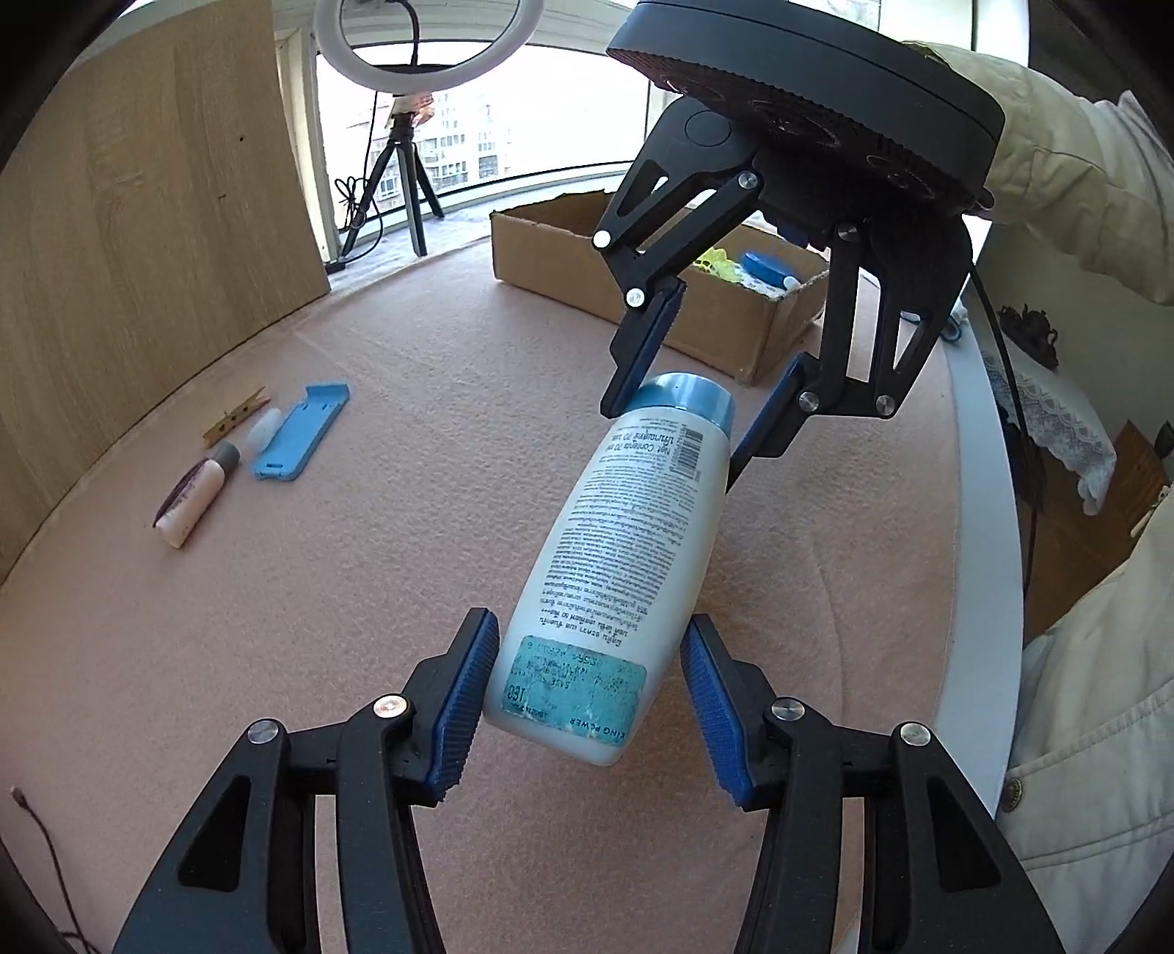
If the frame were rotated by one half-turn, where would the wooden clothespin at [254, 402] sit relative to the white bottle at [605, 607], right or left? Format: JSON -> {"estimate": "right"}
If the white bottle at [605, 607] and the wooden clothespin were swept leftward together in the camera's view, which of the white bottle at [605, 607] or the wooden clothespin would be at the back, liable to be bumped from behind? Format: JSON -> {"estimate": "the white bottle"}
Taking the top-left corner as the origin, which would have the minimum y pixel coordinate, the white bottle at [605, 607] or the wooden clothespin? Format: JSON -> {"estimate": "the wooden clothespin"}
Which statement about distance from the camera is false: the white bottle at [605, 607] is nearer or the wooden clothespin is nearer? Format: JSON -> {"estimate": "the wooden clothespin is nearer"}
